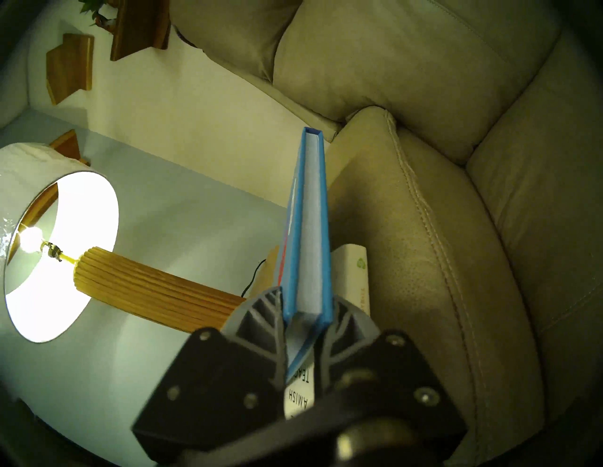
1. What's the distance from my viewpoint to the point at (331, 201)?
256 millimeters
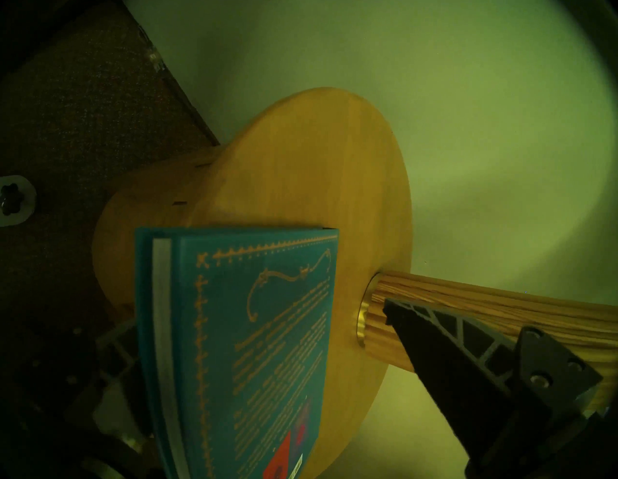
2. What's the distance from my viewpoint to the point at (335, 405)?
274 millimeters
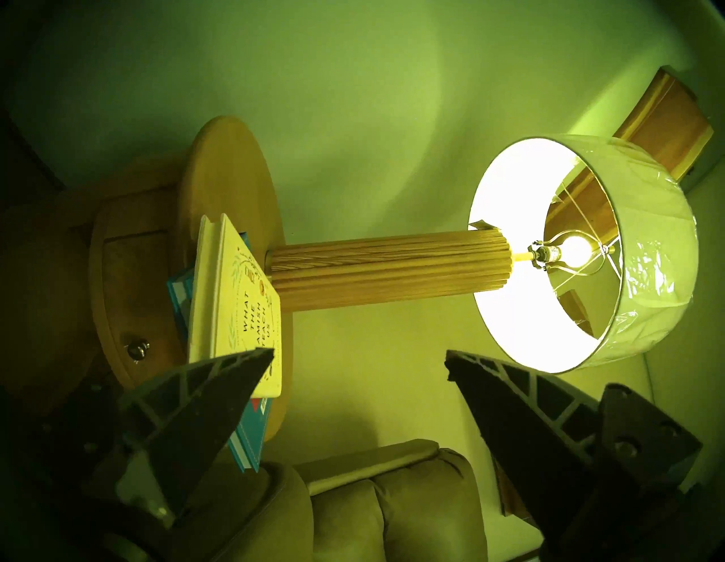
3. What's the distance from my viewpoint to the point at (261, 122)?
558 millimeters
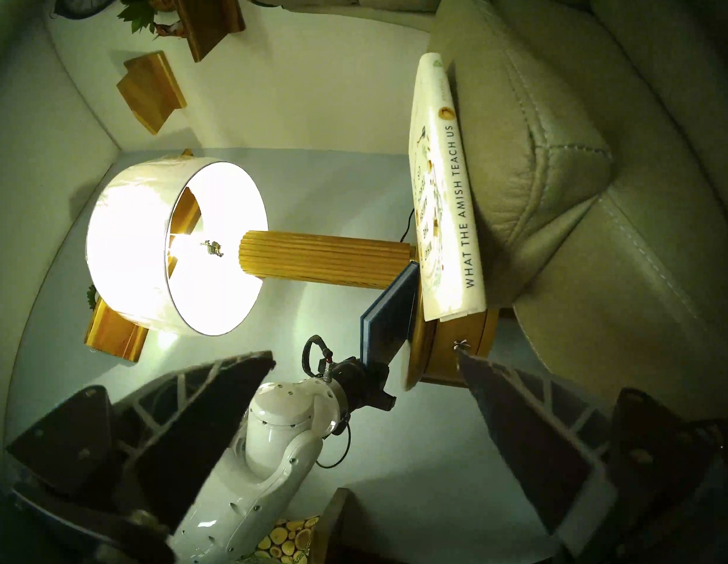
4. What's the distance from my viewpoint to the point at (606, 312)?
136 millimeters
